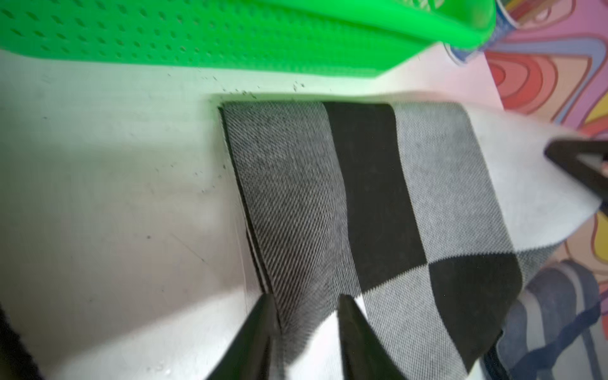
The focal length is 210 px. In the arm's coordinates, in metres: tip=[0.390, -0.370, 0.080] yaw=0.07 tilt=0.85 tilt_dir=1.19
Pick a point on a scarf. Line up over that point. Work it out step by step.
Scarf: at (368, 197)
Spot straight below the gripper: (266, 287)
Gap right in the picture ≈ 0.076 m
Gap up in the picture ≈ 0.062 m
Picture right, in the arm's axes = (cos(yaw), sin(yaw)) = (cos(0.07), sin(0.07)) = (0.998, 0.070)
Picture up, in the arm's axes = (-sin(yaw), cos(yaw)) = (-0.070, 0.998)
Move = gap right × picture right + gap up × picture up = 0.076 × (0.998, 0.070) + 0.062 × (-0.070, 0.998) = (0.072, 0.067) m
Target = tip + move = (0.390, -0.370) + (0.072, 0.067) = (0.462, -0.303) m
Distance to move = √(0.072² + 0.067²) = 0.098 m
Lined up before the move (within 0.02 m)? 0.098 ≥ 0.02, so no
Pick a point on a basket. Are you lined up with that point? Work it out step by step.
Basket: at (230, 35)
Spot straight below the gripper: (266, 287)
Gap right in the picture ≈ -0.042 m
Gap up in the picture ≈ 0.134 m
Picture right, in the arm's axes = (cos(yaw), sin(yaw)) = (cos(0.07), sin(0.07)) = (0.998, 0.070)
Picture up, in the arm's axes = (-sin(yaw), cos(yaw)) = (-0.070, 0.998)
Move = gap right × picture right + gap up × picture up = -0.042 × (0.998, 0.070) + 0.134 × (-0.070, 0.998) = (-0.051, 0.131) m
Target = tip + move = (0.390, -0.370) + (-0.051, 0.131) = (0.339, -0.239) m
Distance to move = √((-0.051)² + 0.131²) = 0.141 m
Lined up (within 0.02 m)? 0.141 ≥ 0.02, so no
